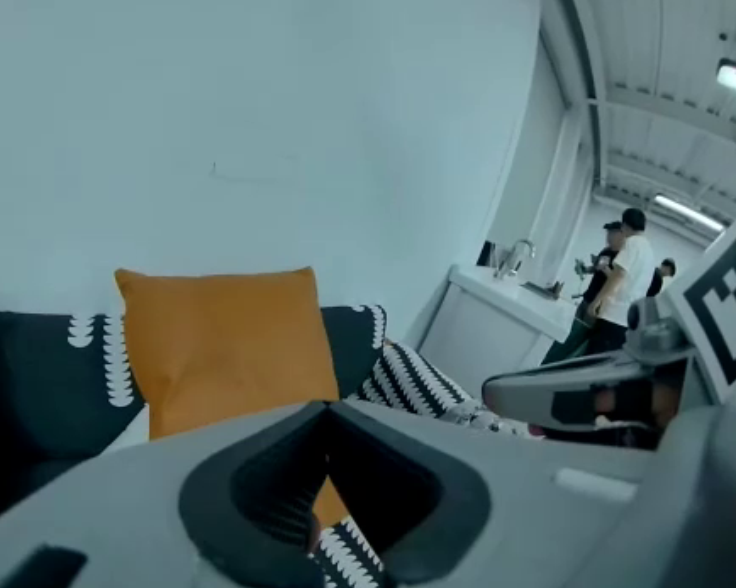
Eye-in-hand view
I'm trying to tell which is farther from the camera, the spot at (107, 327) or the spot at (421, 353).
Answer:
the spot at (421, 353)
Is the spot at (523, 134) farther from the camera than the large pillow at (226, 349)?
Answer:
yes
how about the spot at (197, 319), is it farther than 65 cm from the camera
Answer:
no
The spot at (523, 134) from the large pillow at (226, 349), distance?
Answer:
207.9 cm
Need depth of the spot at (139, 349) from the camera.
Answer:
28.1 cm
